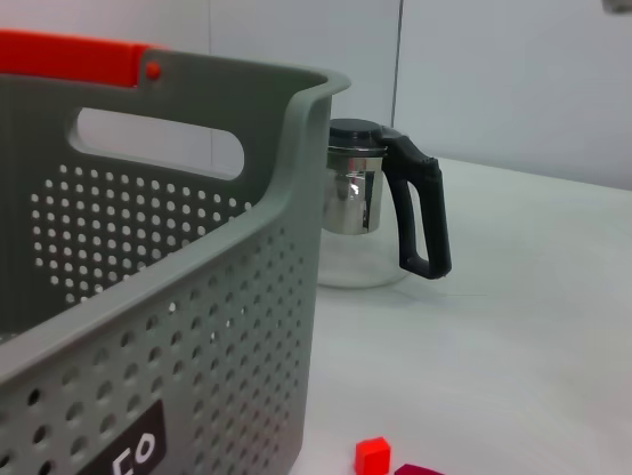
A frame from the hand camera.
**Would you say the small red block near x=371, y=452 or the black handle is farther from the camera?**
The black handle

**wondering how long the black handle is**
111 millimeters

